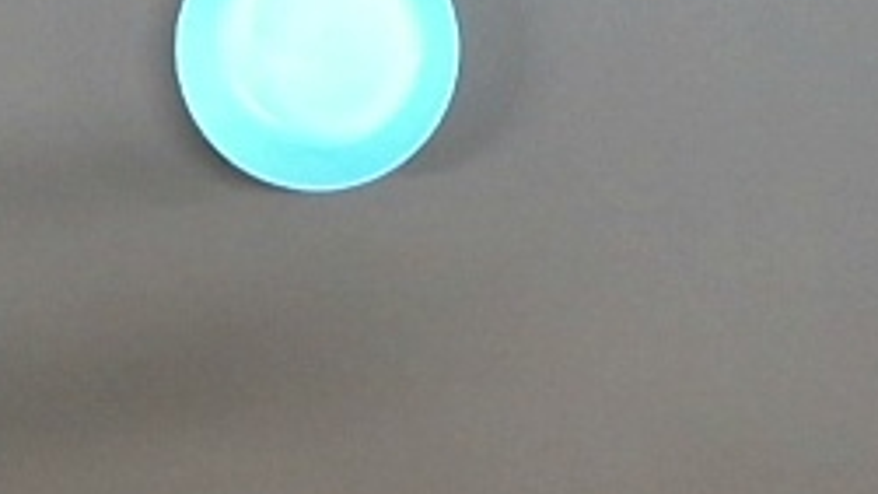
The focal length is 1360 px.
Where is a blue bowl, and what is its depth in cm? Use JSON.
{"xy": [316, 47], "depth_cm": 61.8}
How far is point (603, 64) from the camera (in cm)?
62.0
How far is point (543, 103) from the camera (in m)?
0.624
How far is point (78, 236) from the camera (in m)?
0.639
